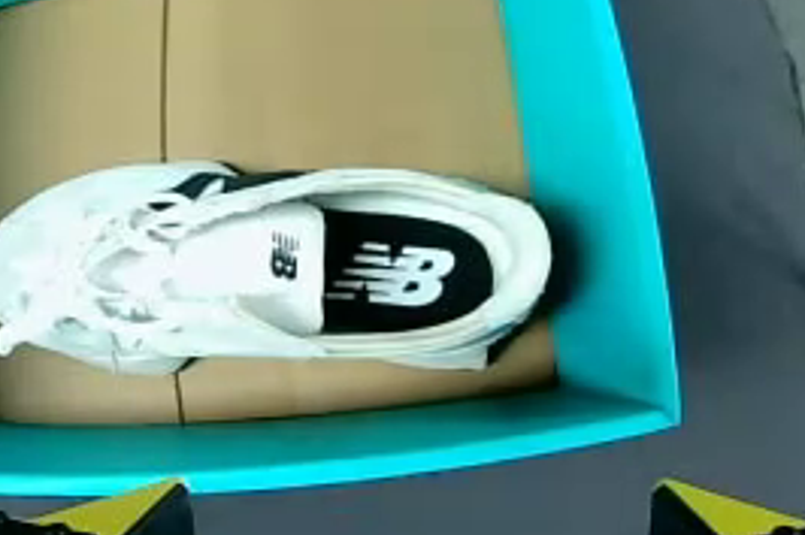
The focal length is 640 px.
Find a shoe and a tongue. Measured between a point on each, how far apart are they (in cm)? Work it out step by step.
Shoe: at (131, 270), depth ≈ 25.5 cm
Tongue: at (261, 258), depth ≈ 25.5 cm
Difference in the image plane ≈ 6.0 cm
Depth difference = 25.5 − 25.5 = 0.0 cm
Distance = √(difference in the image plane² + depth difference²) = √(6.0² + 0.0²) = 6.0 cm
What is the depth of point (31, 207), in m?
0.29
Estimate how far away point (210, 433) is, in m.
0.29
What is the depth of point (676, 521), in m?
0.09
